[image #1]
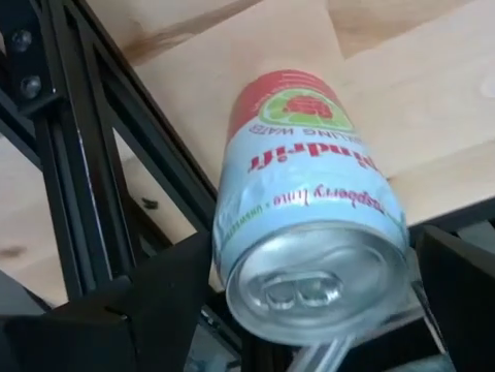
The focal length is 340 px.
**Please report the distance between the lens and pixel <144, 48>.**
Roughly 19 centimetres from the viewpoint.

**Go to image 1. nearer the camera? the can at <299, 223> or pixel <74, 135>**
I'd say the can at <299, 223>.

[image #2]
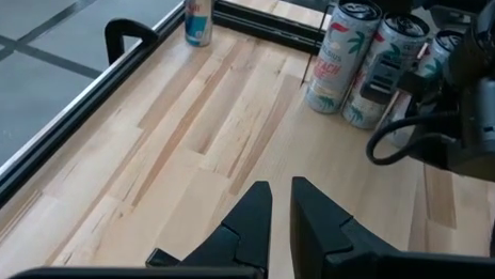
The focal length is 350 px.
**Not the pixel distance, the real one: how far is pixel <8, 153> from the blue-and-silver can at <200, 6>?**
My estimate is 128 centimetres.

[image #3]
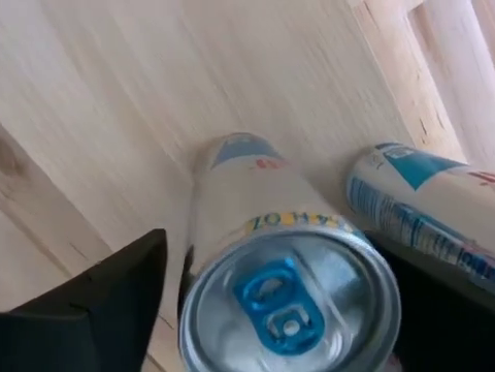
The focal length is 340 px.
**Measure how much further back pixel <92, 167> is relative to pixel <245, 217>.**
Close to 11 centimetres.

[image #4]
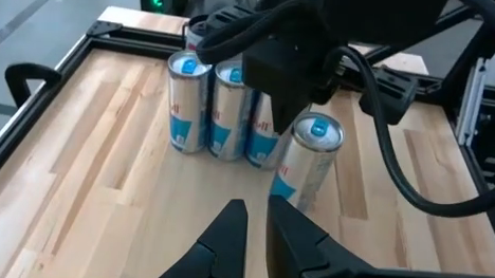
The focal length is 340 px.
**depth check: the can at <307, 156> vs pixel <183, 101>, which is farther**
The more distant is pixel <183, 101>.

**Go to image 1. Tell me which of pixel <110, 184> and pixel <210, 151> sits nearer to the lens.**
The nearer one is pixel <110, 184>.

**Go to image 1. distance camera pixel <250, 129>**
Maybe 13 centimetres.

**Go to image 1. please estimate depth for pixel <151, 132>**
Depth: 20 centimetres.

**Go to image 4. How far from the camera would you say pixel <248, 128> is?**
Maybe 46 centimetres.

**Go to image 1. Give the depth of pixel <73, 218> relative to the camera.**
Roughly 13 centimetres from the viewpoint.

